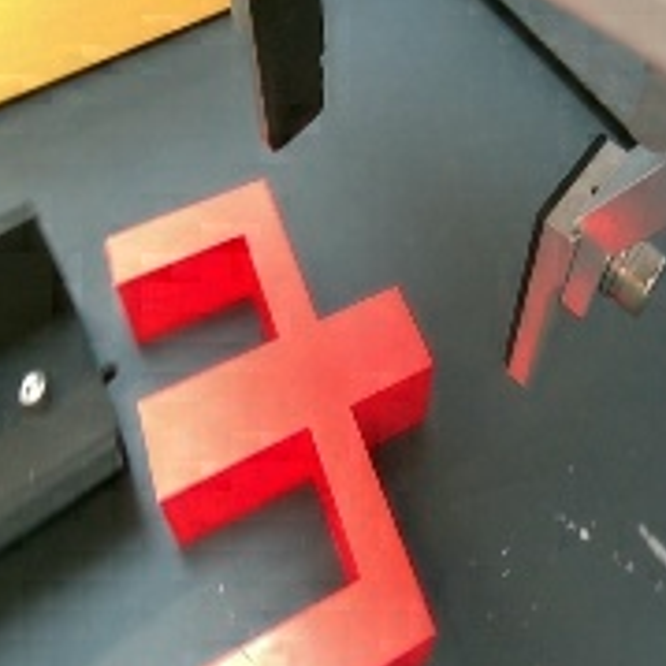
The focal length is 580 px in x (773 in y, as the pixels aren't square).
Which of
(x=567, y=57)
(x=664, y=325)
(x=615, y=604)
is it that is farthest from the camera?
(x=567, y=57)

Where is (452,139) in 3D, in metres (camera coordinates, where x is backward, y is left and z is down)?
(-0.308, -0.064, -0.078)

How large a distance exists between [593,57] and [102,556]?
30.3 cm

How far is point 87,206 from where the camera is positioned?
0.950ft

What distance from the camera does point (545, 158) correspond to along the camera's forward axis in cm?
30.0

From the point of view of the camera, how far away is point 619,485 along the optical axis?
217 millimetres

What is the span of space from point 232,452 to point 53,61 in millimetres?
223

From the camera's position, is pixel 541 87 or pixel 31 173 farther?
pixel 541 87

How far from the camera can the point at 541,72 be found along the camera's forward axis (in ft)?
1.093

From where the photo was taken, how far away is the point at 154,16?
1.107ft

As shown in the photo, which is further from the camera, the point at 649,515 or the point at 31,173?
the point at 31,173

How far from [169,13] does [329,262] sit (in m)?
0.163

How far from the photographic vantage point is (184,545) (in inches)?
8.30

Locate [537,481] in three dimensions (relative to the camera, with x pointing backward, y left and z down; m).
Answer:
(-0.219, -0.079, 0.043)

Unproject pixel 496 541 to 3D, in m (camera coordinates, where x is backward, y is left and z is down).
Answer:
(-0.209, -0.060, 0.058)

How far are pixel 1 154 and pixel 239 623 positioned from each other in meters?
0.227

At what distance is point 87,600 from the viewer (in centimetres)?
20.4

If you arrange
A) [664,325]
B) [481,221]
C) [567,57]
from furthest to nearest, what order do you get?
[567,57], [481,221], [664,325]

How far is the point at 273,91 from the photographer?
163 millimetres

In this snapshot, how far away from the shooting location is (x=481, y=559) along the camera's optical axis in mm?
206

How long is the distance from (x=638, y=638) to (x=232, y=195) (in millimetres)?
200

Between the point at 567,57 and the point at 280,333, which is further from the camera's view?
the point at 567,57

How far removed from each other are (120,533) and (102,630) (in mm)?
26
